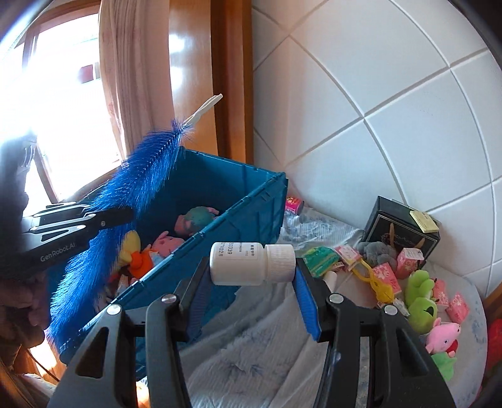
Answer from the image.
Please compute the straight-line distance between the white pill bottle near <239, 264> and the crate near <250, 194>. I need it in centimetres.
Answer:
roughly 26.8 centimetres
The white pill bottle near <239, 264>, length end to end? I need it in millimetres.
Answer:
I'd say 50 millimetres.
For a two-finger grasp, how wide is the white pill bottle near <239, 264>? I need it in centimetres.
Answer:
2.6 centimetres
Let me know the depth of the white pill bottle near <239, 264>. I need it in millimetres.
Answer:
Depth: 108 millimetres.
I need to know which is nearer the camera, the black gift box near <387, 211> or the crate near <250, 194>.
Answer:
The crate is the nearer one.
